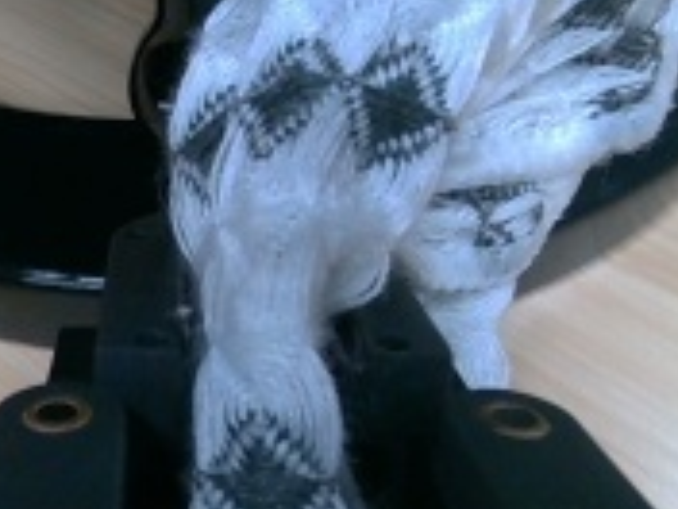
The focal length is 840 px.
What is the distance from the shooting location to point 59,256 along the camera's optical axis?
0.108 m

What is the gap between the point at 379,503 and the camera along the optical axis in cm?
8.5

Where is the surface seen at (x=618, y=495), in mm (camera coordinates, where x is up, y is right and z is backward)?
(-19, 21, -70)

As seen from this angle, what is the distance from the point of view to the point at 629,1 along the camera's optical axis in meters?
0.097

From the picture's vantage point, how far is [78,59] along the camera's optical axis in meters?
0.161

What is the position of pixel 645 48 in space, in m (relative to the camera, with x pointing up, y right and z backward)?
(0.023, 0.033, -0.100)

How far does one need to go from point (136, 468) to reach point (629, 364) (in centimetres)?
8.8

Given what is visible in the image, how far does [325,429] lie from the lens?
7.4 cm

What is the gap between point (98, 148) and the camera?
12.6 cm

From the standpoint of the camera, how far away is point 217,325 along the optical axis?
7.8 centimetres

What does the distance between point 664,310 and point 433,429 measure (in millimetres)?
78

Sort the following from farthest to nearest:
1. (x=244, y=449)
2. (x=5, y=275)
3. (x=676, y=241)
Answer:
(x=676, y=241) > (x=5, y=275) > (x=244, y=449)

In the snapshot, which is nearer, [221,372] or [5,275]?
[221,372]

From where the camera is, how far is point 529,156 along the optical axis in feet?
0.318

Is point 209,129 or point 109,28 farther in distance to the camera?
point 109,28

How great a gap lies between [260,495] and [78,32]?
0.409 ft

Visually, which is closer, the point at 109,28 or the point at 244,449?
the point at 244,449

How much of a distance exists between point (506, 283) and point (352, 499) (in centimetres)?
3.9

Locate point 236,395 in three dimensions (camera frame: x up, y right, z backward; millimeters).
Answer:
(-12, -9, -73)

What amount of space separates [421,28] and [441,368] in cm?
3.2

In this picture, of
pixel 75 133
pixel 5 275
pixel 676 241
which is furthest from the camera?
pixel 676 241

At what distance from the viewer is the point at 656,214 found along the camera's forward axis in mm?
152

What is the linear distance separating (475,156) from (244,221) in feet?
0.099
